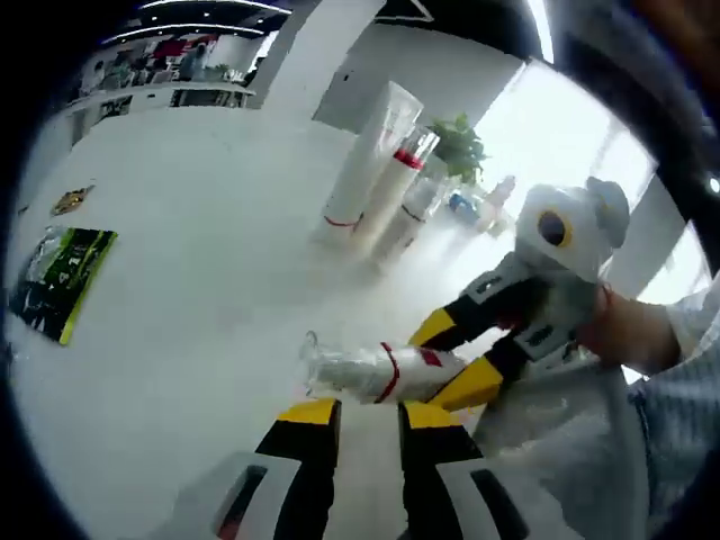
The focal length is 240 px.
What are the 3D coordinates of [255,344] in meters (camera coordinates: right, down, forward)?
(-0.078, 0.035, 0.145)

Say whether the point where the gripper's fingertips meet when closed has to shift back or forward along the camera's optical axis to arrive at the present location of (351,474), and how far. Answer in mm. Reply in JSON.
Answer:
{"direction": "back", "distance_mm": 26}

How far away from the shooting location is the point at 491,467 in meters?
0.05

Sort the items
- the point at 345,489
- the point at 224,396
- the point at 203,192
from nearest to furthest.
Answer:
1. the point at 345,489
2. the point at 224,396
3. the point at 203,192

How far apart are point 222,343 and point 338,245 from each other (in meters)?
0.13

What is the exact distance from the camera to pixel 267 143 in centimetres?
45.6

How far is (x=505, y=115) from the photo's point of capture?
0.89 m

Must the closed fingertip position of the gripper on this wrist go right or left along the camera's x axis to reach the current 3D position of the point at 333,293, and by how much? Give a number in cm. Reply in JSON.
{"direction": "left", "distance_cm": 2.5}

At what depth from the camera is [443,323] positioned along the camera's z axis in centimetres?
13.2

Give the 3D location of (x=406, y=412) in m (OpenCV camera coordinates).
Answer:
(0.016, 0.053, 0.095)

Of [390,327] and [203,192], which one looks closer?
[390,327]

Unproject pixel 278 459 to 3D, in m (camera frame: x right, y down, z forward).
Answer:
(-0.028, 0.050, 0.055)

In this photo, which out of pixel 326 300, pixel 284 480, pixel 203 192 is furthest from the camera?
pixel 203 192

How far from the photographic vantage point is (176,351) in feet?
0.45

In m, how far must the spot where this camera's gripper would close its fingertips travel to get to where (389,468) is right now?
0.05

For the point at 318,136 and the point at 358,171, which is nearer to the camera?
the point at 358,171

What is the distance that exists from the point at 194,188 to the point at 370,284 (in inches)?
15.61

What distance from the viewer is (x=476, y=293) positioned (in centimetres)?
13.3

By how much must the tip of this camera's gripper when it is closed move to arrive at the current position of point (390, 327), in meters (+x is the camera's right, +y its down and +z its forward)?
(0.016, -0.027, 0.032)

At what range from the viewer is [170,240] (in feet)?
0.74

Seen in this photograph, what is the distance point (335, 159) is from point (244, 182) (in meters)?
0.15

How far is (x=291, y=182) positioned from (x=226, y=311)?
211mm

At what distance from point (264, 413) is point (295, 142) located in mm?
530

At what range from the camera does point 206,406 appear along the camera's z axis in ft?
0.38

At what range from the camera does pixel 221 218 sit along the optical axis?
0.807 feet

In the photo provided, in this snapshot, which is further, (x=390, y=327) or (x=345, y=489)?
(x=390, y=327)

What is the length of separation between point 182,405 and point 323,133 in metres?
0.59
